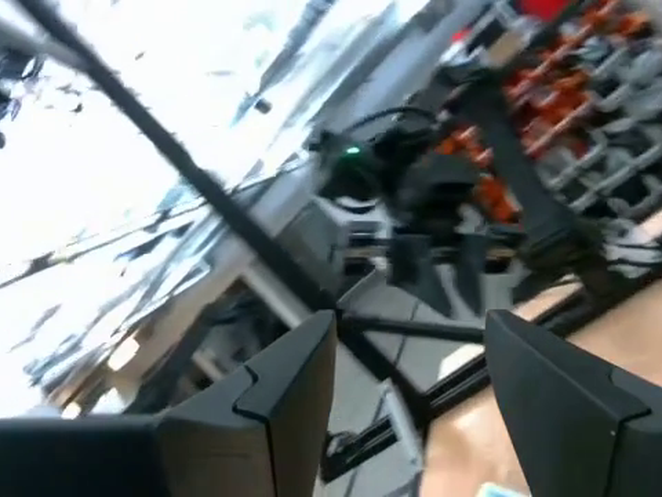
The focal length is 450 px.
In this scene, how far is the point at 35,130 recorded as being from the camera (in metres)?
2.81

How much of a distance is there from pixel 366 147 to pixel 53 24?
1.906 ft

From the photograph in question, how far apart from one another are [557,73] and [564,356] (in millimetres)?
2223

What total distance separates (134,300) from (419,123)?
504.8cm

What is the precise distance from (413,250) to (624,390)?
33.2 centimetres

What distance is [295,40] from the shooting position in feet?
13.22

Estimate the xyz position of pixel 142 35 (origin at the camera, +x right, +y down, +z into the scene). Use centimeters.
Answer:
(-123.3, -140.4, 303.5)

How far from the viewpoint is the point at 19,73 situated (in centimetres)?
242.9

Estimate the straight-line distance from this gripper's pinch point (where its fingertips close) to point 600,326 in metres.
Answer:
0.60

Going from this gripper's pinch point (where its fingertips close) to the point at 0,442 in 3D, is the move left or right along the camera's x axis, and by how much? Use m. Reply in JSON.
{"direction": "left", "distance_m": 0.045}

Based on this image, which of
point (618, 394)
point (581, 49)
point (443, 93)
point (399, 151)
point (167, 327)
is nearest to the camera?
point (618, 394)

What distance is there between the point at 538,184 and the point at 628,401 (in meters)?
0.62

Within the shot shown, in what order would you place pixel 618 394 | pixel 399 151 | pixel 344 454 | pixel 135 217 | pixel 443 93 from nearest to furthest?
1. pixel 618 394
2. pixel 399 151
3. pixel 443 93
4. pixel 344 454
5. pixel 135 217

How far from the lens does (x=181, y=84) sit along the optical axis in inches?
142.56

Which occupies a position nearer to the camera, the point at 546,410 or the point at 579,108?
the point at 546,410

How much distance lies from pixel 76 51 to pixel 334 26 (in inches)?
153.90

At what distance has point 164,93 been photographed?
357.5cm

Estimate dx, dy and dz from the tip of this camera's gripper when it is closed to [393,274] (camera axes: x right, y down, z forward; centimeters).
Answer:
(3.9, 0.4, 30.2)

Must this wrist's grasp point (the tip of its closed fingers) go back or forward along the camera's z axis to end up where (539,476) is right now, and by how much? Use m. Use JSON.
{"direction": "back", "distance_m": 0.032}

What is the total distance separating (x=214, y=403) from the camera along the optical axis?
6.3cm

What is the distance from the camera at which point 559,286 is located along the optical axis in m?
0.75

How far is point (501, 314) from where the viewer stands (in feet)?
0.31

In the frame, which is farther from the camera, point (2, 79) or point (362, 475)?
point (2, 79)

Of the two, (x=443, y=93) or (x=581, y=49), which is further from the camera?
(x=581, y=49)

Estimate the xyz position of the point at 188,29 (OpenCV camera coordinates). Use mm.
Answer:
(-1012, -1561, 3268)

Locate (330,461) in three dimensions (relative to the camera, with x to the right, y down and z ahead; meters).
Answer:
(0.000, 0.414, 0.864)

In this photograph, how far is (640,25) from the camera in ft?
5.85
